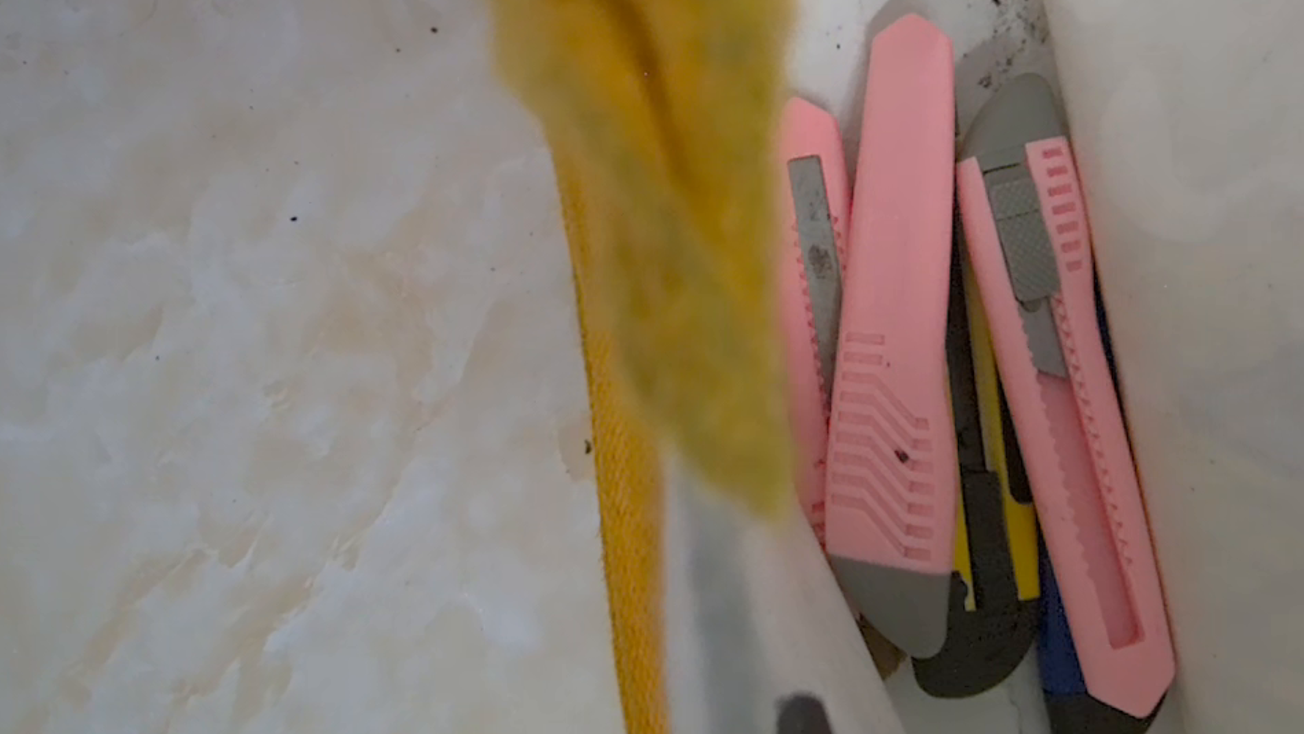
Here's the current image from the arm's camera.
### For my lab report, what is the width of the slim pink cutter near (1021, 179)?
2.7 cm

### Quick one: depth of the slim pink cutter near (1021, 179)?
24.7 cm

